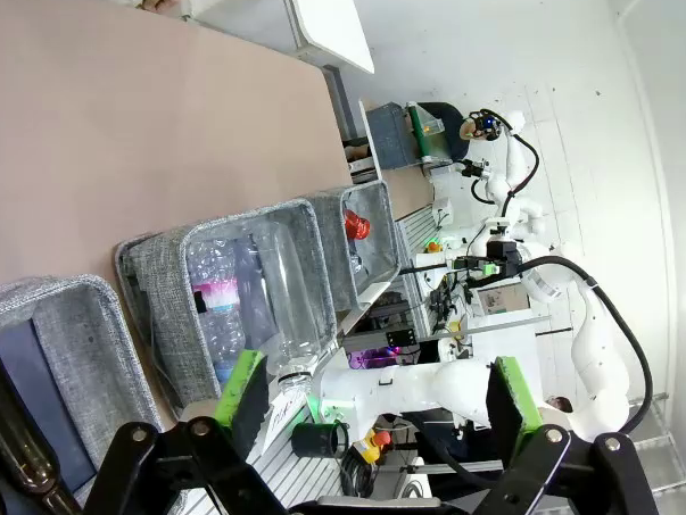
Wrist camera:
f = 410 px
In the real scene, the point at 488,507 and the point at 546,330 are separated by 351.4cm, point to point.
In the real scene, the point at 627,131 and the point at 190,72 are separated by 329.8cm, point to point.
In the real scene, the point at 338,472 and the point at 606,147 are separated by 307.7cm, point to point.
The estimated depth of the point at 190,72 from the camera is 54.6cm.
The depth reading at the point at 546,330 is 311.7cm.
